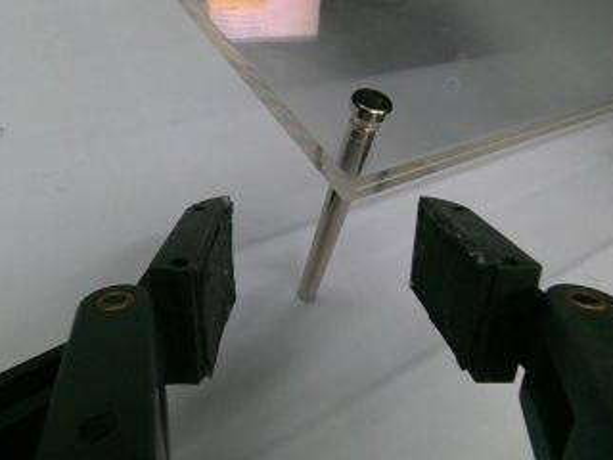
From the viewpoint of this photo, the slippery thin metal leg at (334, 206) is 10.2cm away.
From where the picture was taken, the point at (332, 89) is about 18.6cm away.
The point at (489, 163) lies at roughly 19.0cm from the camera.
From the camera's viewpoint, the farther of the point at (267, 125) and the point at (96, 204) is the point at (267, 125).
